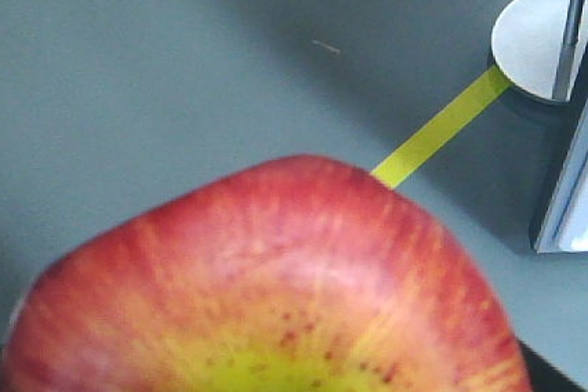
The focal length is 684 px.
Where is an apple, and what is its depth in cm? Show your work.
Location: (272, 343)
Endpoints: (6, 345), (516, 345)
Size in pixels = 516 - 6 = 510 px
Actual size ≈ 6.4 cm
Distance from the camera = focal length · actual size / size in pixels = 684 · 6.4 / 510 = 8.6 cm
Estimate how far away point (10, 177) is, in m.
1.41
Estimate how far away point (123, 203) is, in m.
1.32
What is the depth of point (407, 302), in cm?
8.4
